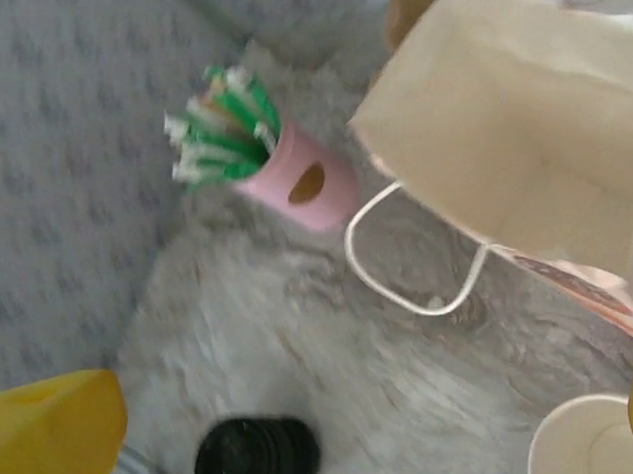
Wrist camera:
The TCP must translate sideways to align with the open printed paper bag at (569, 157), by 0.19 m right.
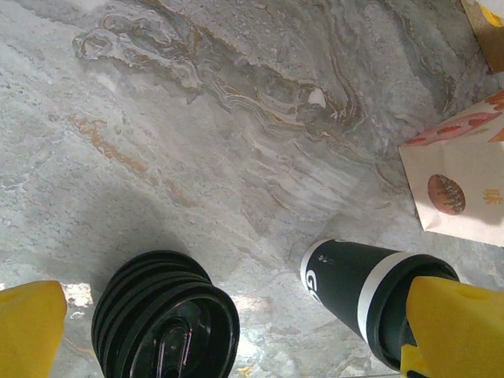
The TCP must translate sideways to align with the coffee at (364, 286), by 0.10 m right.
